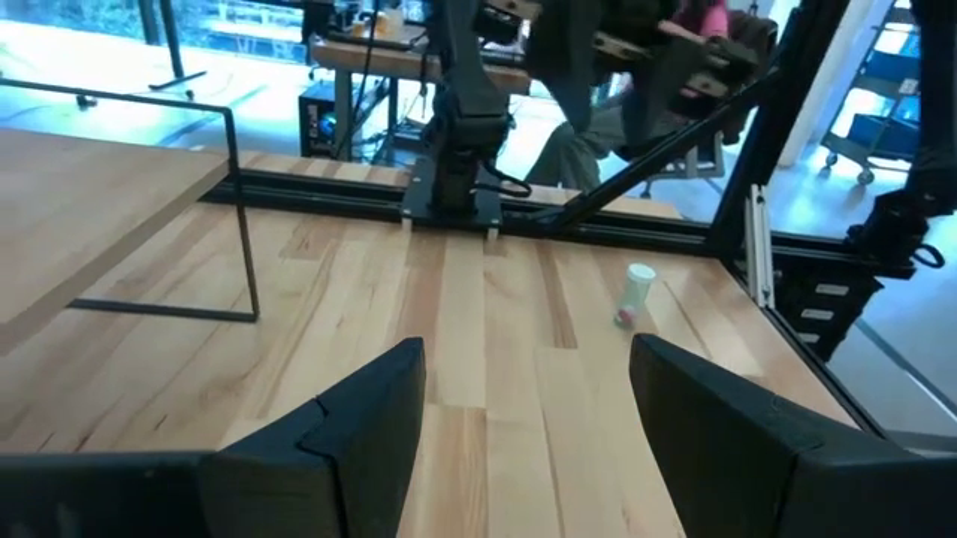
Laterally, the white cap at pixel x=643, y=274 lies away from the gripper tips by 14.3 centimetres right.
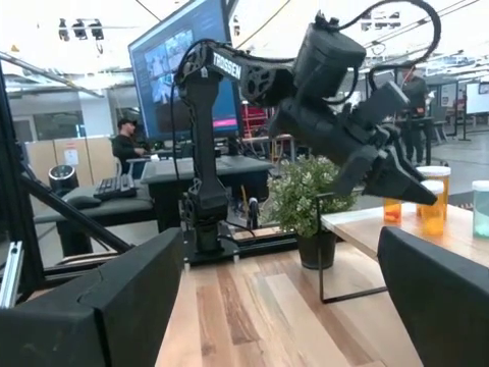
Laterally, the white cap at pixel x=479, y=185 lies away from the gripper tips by 24.4 centimetres right.
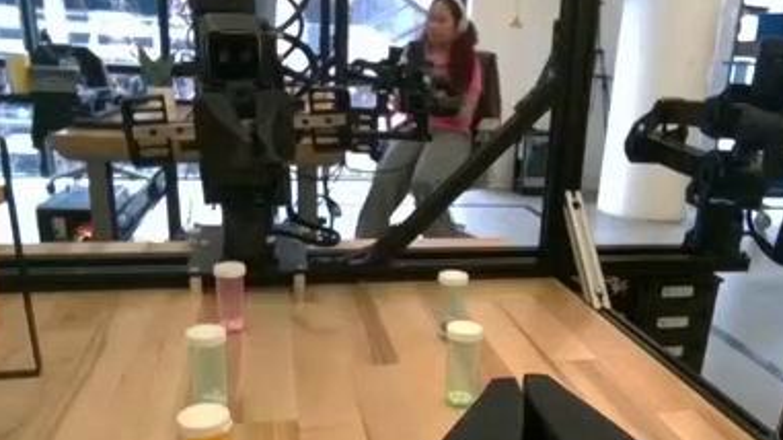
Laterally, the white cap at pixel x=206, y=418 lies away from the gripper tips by 14.3 centimetres left.
